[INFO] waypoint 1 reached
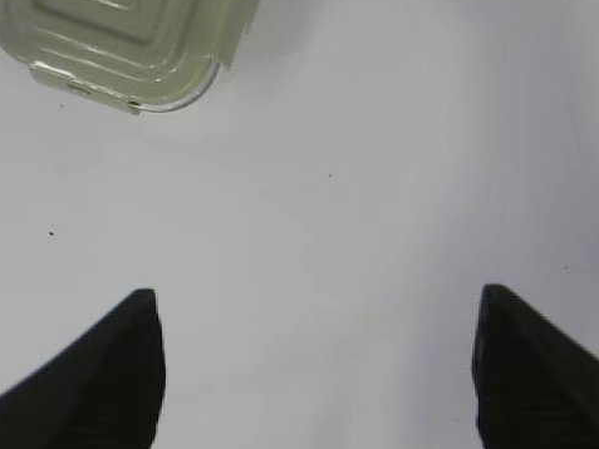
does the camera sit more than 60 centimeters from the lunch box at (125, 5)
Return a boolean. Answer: False
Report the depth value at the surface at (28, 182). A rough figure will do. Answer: About 32 centimeters.
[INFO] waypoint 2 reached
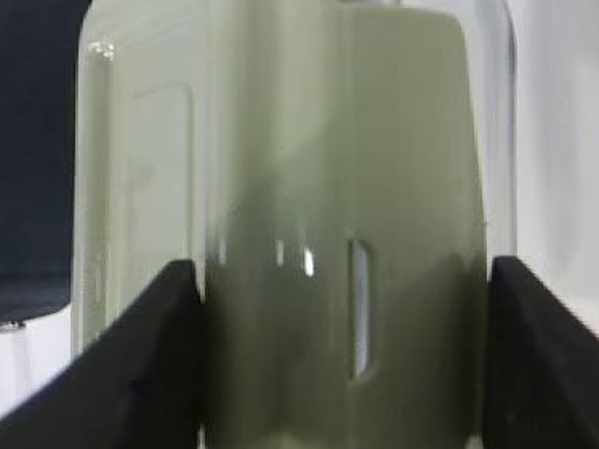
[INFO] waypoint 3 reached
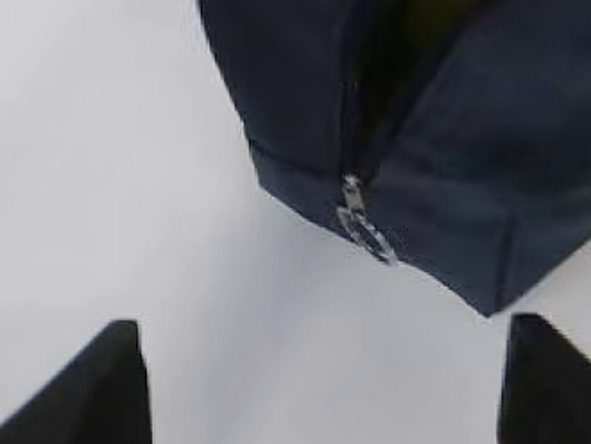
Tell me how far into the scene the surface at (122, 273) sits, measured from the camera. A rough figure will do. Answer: About 44 centimeters.
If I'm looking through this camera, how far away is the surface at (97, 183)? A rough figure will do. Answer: About 46 centimeters.
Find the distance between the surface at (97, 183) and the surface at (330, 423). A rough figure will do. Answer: About 18 centimeters.
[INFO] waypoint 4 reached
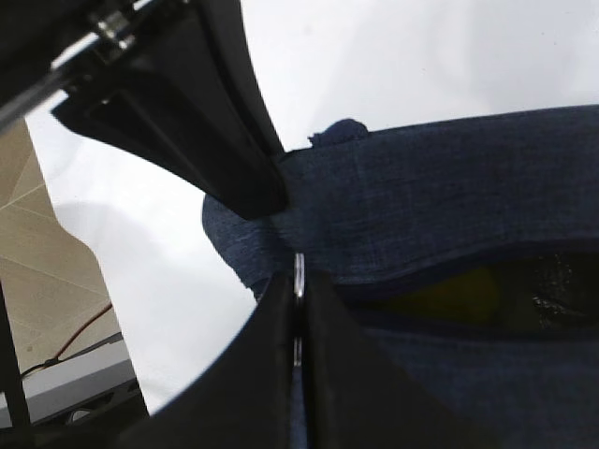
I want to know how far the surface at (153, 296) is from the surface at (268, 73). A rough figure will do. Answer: About 23 centimeters.
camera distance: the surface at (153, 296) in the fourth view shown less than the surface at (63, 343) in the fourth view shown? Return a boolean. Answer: True
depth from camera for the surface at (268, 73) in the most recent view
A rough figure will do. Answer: About 44 centimeters.
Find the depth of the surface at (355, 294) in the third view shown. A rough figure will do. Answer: About 40 centimeters.
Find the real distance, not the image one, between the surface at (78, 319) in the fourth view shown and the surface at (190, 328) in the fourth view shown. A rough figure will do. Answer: About 116 centimeters.
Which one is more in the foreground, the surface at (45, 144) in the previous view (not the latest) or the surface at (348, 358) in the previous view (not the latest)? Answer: The surface at (348, 358) in the previous view (not the latest).
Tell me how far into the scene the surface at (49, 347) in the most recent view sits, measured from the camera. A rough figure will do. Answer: About 137 centimeters.
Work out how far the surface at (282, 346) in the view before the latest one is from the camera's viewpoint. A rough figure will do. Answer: About 40 centimeters.
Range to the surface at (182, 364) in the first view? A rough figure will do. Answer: About 32 centimeters.
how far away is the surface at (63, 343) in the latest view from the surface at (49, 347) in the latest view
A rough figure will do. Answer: About 6 centimeters.
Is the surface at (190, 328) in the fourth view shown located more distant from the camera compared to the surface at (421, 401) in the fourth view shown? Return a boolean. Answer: True
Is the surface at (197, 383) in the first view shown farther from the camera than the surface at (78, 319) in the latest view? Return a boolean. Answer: False
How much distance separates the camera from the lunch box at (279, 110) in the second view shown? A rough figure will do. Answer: About 11 centimeters.
